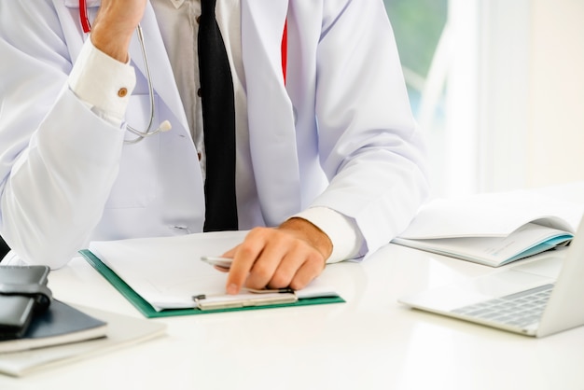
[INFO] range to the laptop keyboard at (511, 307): 1.50 meters
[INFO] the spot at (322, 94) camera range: 2.07 meters
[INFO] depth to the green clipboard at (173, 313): 1.49 meters
